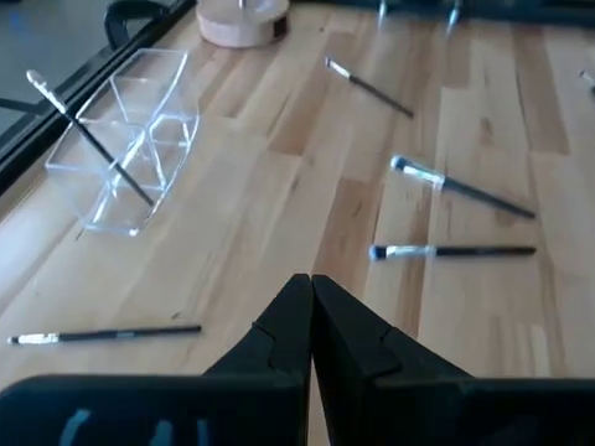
The spot at pixel x=8, y=340 has a depth from the camera of 28.7 cm.
Measured from the camera, the spot at pixel x=290, y=57 is 55.6 cm away.
Of the spot at pixel x=237, y=151 and the spot at pixel x=409, y=72, the camera is closer to the spot at pixel x=237, y=151.
From the viewpoint of this photo, the spot at pixel x=9, y=29 is 255.7 cm away.
The distance between the lens and the spot at pixel x=322, y=104 is 48.1 cm.
The camera depth at the spot at pixel x=286, y=195 is 38.4 cm.
